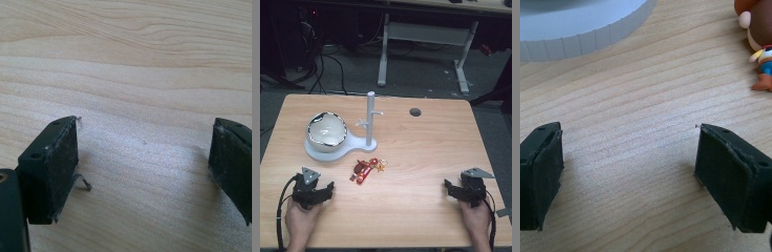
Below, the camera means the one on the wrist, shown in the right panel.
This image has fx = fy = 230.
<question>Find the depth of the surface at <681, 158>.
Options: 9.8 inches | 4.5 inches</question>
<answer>4.5 inches</answer>
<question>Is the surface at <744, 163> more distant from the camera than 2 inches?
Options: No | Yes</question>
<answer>Yes</answer>
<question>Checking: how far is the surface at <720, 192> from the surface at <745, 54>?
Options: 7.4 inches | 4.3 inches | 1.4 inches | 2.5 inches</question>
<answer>4.3 inches</answer>
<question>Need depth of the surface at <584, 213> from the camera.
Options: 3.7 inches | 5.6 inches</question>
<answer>3.7 inches</answer>
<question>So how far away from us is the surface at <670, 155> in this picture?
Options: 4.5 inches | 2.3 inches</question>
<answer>4.5 inches</answer>
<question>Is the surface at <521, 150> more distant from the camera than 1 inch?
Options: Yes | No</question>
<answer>Yes</answer>
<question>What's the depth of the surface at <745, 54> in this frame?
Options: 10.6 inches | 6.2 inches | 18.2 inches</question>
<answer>6.2 inches</answer>
